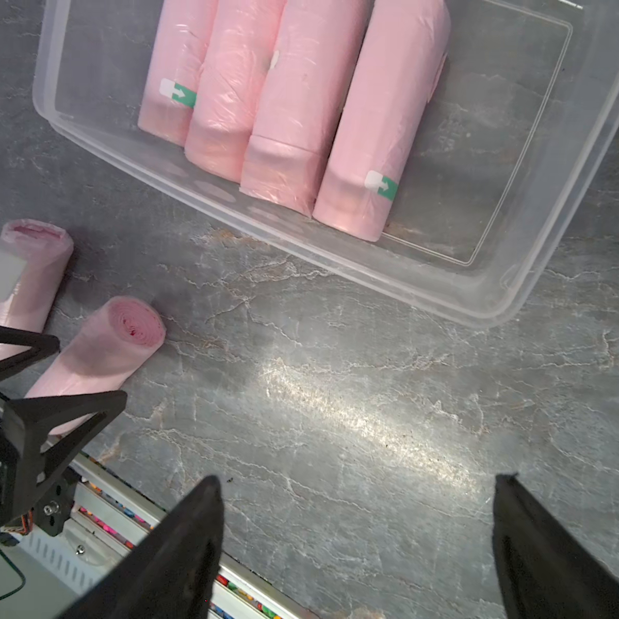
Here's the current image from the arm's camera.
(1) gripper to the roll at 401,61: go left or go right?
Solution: right
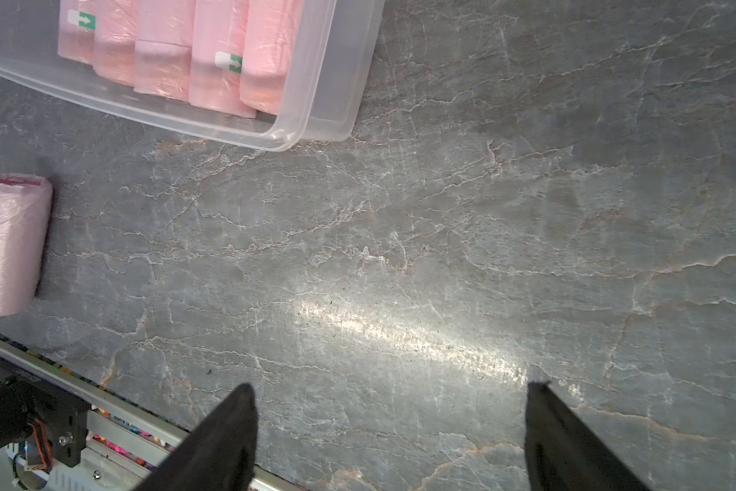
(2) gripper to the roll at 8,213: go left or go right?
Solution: left
